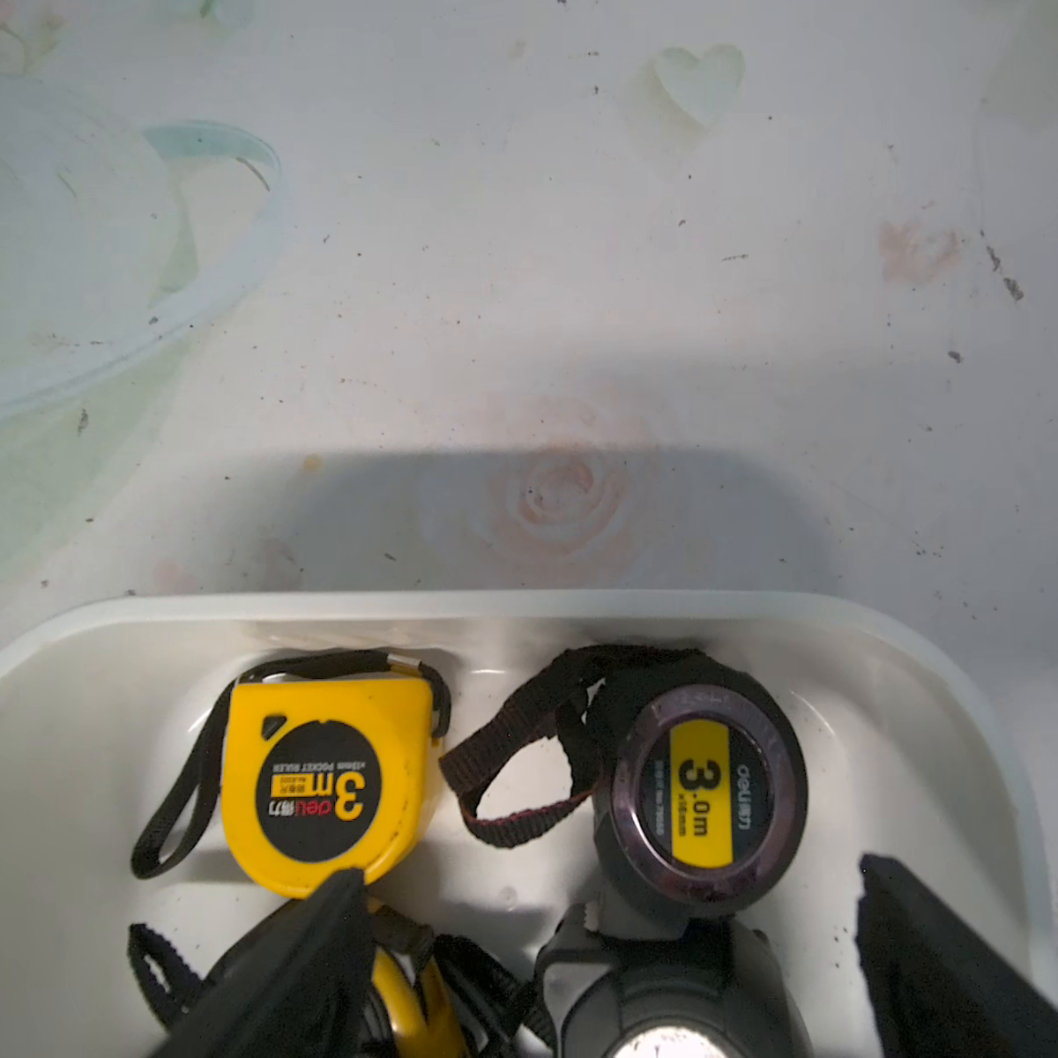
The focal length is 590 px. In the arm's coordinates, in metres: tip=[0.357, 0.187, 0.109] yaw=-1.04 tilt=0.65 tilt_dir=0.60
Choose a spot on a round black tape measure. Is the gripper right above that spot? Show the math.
Round black tape measure: at (702, 805)
Where the gripper would land: (607, 799)
Offset right in the image ≈ 0.025 m
Offset up in the image ≈ -0.002 m
Image right, in the arm's axes = (cos(yaw), sin(yaw)) = (cos(-1.04), sin(-1.04)) = (0.506, -0.862)
Image up, in the arm's axes = (-sin(yaw), cos(yaw)) = (0.862, 0.506)
Move = offset right × image right + offset up × image up = 0.025 × (0.506, -0.862) + (-0.002) × (0.862, 0.506) = (0.011, -0.023) m
Target = tip + move = (0.357, 0.187) + (0.011, -0.023) = (0.368, 0.164) m
Distance to move = √(0.011² + (-0.023)²) = 0.025 m
Lined up (within 0.02 m)? 0.025 ≥ 0.02, so no
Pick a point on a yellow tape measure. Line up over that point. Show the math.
Yellow tape measure: at (331, 779)
Where the gripper would land: (607, 799)
Offset right in the image ≈ -0.076 m
Offset up in the image ≈ 0.001 m
Image right, in the arm's axes = (cos(yaw), sin(yaw)) = (cos(-1.04), sin(-1.04)) = (0.506, -0.862)
Image up, in the arm's axes = (-sin(yaw), cos(yaw)) = (0.862, 0.506)
Move = offset right × image right + offset up × image up = -0.076 × (0.506, -0.862) + 0.001 × (0.862, 0.506) = (-0.038, 0.066) m
Target = tip + move = (0.357, 0.187) + (-0.038, 0.066) = (0.319, 0.253) m
Distance to move = √((-0.038)² + 0.066²) = 0.076 m
Lined up before the move (within 0.02 m)? 0.076 ≥ 0.02, so no
